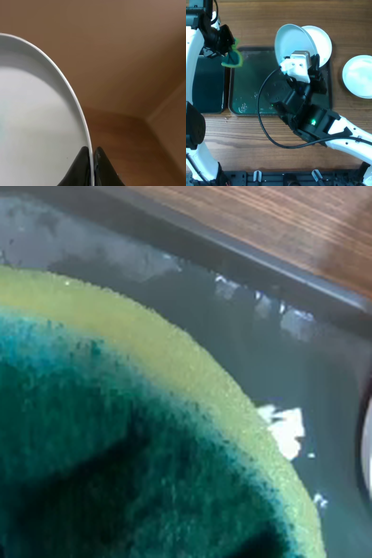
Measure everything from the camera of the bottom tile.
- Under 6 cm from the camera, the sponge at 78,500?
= No.
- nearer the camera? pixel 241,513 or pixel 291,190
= pixel 241,513
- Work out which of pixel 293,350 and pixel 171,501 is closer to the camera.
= pixel 171,501
